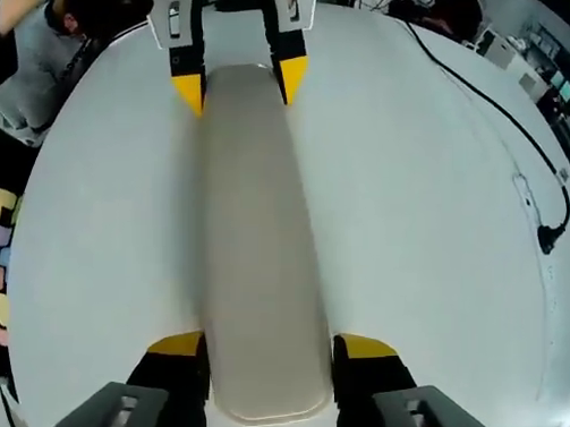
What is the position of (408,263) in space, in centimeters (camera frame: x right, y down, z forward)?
(8.1, 3.1, 13.8)

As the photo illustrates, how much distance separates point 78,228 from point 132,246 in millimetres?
59

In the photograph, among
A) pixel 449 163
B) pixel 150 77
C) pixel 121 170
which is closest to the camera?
pixel 121 170

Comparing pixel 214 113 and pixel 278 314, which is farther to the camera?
pixel 214 113

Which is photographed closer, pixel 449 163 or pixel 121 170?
pixel 121 170

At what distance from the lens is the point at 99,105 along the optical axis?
0.189m

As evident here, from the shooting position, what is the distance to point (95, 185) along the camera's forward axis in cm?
14.7

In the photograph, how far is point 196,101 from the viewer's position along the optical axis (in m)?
0.151

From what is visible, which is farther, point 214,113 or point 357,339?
point 214,113

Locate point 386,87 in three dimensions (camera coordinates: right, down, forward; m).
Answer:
(0.111, -0.137, 0.216)

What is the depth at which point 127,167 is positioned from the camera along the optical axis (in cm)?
15.5

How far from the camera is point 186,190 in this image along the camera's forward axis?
0.149 meters

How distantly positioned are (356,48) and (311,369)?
0.343 metres

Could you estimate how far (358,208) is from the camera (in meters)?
0.152

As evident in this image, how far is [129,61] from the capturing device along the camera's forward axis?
228 mm

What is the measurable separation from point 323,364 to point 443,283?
0.349 feet

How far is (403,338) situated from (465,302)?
0.061m

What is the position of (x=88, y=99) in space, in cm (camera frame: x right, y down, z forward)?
(-23.9, -14.9, 19.6)

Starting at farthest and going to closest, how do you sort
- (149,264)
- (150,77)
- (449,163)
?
1. (150,77)
2. (449,163)
3. (149,264)

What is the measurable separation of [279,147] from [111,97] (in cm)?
22.3

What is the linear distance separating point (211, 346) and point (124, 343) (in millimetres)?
73

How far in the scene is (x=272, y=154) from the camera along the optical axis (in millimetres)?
125

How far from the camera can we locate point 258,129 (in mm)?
131
